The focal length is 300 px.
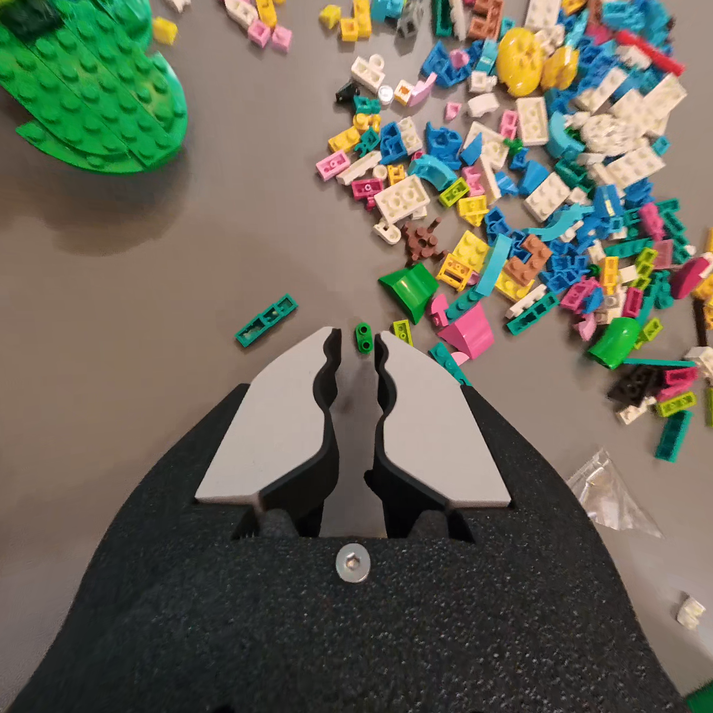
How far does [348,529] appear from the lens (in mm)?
155

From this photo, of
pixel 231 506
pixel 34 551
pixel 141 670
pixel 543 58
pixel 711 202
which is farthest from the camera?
pixel 711 202

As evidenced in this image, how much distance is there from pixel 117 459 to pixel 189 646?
0.440ft

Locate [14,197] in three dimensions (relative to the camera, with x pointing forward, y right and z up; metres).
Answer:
(0.134, -0.154, 0.072)

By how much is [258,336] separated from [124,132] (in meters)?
0.093

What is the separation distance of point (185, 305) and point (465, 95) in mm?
188

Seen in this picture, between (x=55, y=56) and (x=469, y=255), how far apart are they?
0.186 m

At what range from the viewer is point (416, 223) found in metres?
0.161

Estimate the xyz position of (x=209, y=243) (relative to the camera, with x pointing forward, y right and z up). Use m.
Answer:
(0.147, -0.072, 0.056)

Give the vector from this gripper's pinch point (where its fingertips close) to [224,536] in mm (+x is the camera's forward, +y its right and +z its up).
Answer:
(-87, -25, -44)

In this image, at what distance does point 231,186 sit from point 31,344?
0.117 m

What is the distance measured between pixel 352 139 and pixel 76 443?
7.78 inches

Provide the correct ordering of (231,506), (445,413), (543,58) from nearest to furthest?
(231,506)
(445,413)
(543,58)

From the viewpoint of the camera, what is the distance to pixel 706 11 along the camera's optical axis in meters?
0.189

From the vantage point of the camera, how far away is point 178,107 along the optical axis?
12.6 cm

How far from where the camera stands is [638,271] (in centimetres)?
17.5

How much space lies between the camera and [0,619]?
13.3 centimetres

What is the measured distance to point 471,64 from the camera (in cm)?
16.3

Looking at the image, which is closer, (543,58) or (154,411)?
(154,411)

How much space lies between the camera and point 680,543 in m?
0.183

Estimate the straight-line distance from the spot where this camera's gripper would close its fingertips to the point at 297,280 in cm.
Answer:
4.3

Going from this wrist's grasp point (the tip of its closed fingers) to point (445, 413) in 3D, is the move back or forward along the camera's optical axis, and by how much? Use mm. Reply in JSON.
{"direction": "back", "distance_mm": 59}

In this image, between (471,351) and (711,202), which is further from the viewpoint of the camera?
(711,202)

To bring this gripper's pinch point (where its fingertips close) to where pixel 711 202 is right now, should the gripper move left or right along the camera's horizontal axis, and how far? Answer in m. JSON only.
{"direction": "right", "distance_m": 0.223}

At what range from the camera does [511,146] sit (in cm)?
16.1

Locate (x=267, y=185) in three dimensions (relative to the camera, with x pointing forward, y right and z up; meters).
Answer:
(0.151, -0.045, 0.086)

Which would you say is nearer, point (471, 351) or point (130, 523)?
point (130, 523)
